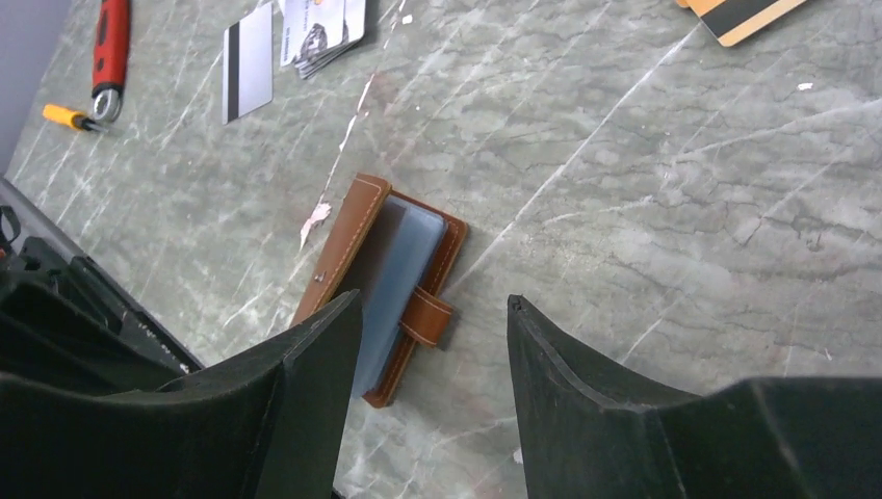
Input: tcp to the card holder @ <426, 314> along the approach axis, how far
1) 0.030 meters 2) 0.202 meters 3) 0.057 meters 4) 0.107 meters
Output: 1
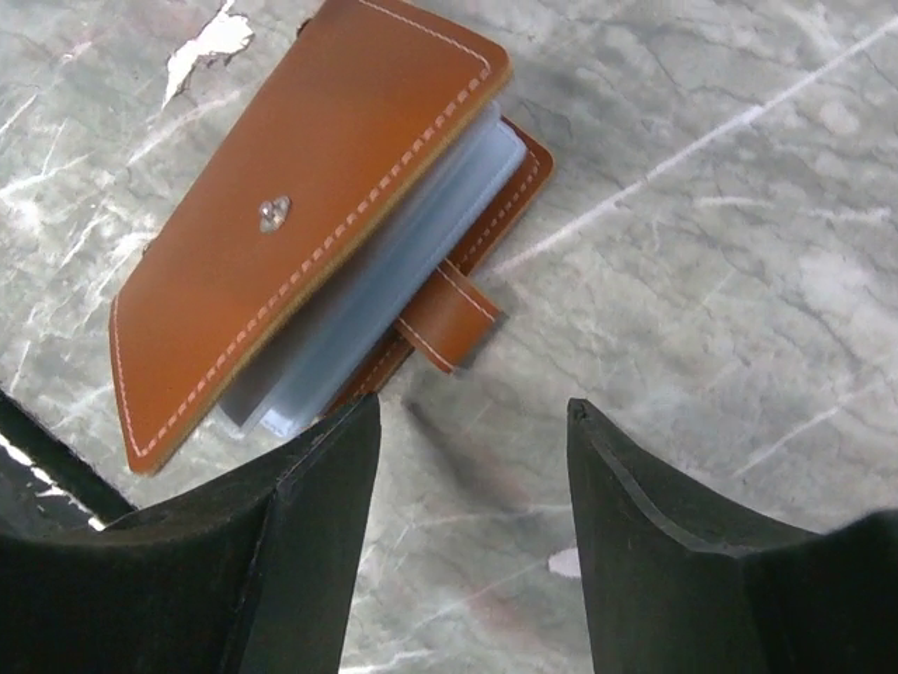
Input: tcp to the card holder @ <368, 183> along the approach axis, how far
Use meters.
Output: 0.010 meters
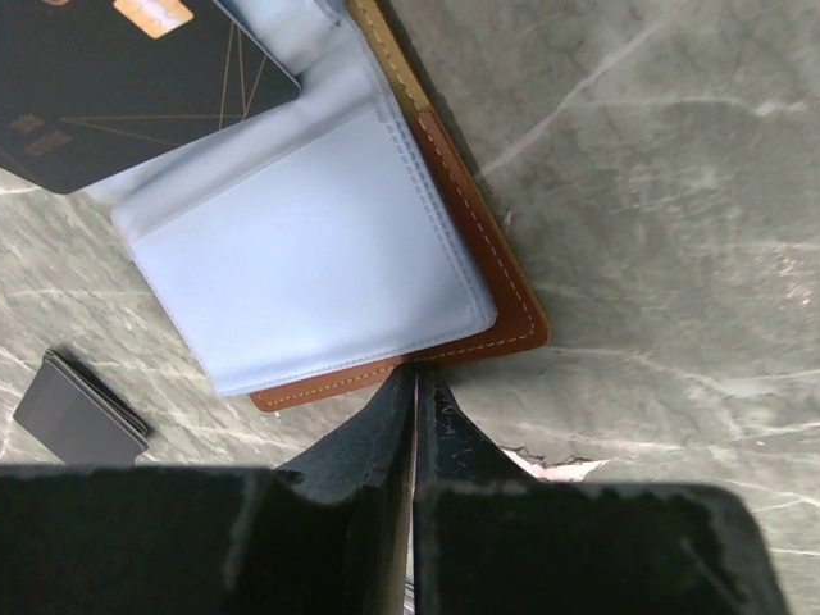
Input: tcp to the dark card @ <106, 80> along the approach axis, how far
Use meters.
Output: 0.019 meters
